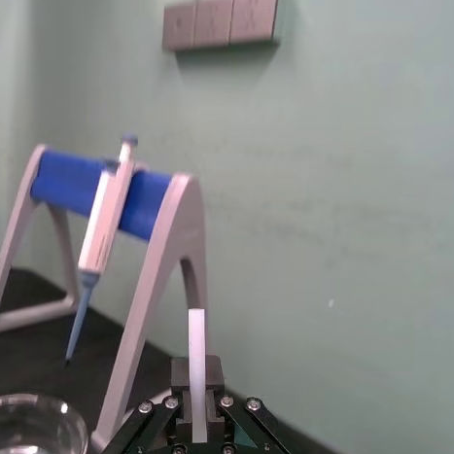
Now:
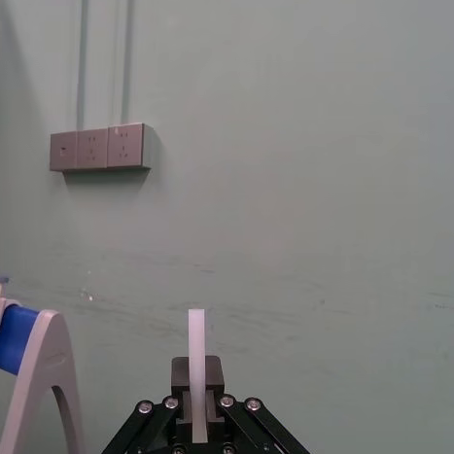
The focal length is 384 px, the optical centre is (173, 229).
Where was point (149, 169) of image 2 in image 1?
[279, 44]
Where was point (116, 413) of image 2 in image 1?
[218, 308]
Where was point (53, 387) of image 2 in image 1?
[182, 260]
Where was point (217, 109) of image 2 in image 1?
out of view
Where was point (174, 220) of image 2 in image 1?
[305, 104]
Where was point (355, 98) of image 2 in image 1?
out of view
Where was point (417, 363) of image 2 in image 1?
out of view
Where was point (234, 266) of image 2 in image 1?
[377, 160]
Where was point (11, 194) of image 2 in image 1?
[118, 81]
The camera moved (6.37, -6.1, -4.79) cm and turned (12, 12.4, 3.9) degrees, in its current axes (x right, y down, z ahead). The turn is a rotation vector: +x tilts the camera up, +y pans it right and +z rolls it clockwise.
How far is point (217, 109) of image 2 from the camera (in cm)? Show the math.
In image 1: out of view, so can't triangulate
Depth by eye ≈ 72.0 cm
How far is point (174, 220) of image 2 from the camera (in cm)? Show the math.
In image 1: (305, 104)
Lens distortion: small
Without the rotation = (305, 104) rotated by (-12, -12.4, -3.9) degrees = (208, 187)
Parallax in x = 208 − 174 = 34 px
Pixels from centre = 208 − 173 = 35 px
Depth = (focal length × move right − pixels from centre × move ahead) / parallax = (384 × 6.37 − 35 × (-4.79)) / 34 = (2446.08 − (-167.65)) / 34 = 2613.73 / 34 = 76.9 cm
